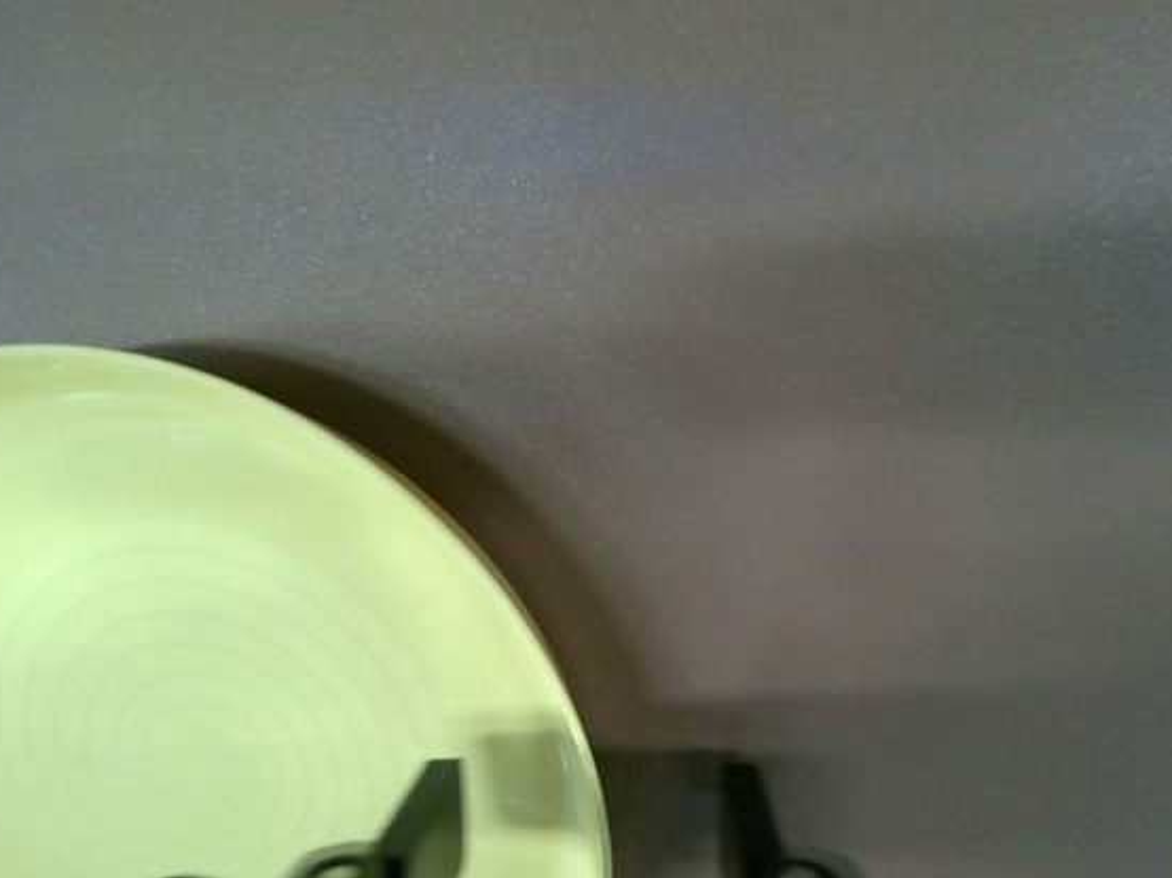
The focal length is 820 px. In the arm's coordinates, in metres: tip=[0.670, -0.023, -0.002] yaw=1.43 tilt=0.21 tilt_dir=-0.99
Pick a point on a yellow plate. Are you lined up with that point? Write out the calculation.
Yellow plate: at (233, 633)
Spot straight below the gripper: (596, 809)
Offset right in the picture ≈ -0.069 m
Offset up in the picture ≈ 0.037 m
Picture right, in the arm's axes = (cos(yaw), sin(yaw)) = (cos(1.43), sin(1.43)) = (0.140, 0.990)
Picture up, in the arm's axes = (-sin(yaw), cos(yaw)) = (-0.990, 0.140)
Move = offset right × picture right + offset up × picture up = -0.069 × (0.140, 0.990) + 0.037 × (-0.990, 0.140) = (-0.046, -0.063) m
Target = tip + move = (0.670, -0.023) + (-0.046, -0.063) = (0.624, -0.086) m
Distance to move = √((-0.046)² + (-0.063)²) = 0.078 m
Lined up (within 0.02 m)? 0.078 ≥ 0.02, so no
